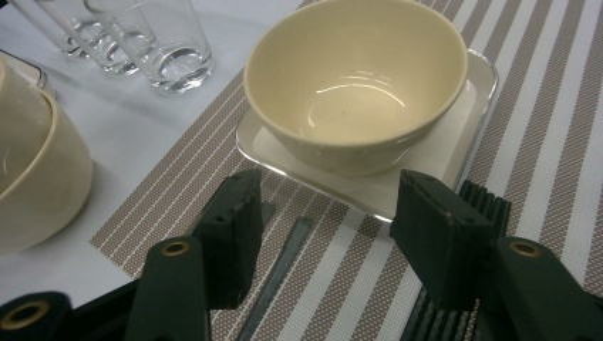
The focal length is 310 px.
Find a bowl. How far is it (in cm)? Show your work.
Position in the image: (43, 199)
Edge pixels: (22, 250), (72, 122)
Size in pixels = √((72 - 22)² + (250 - 122)²) = 137 px
Real size ≈ 9.0 cm
Distance = focal length · real size / size in pixels = 310 · 9.0 / 137 = 20.4 cm
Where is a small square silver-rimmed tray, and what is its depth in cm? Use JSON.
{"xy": [435, 157], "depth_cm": 20.8}
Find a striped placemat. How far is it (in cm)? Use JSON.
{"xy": [346, 296], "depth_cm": 17.3}
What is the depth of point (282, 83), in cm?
20.8
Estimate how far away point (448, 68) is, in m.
0.172
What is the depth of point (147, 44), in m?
0.238
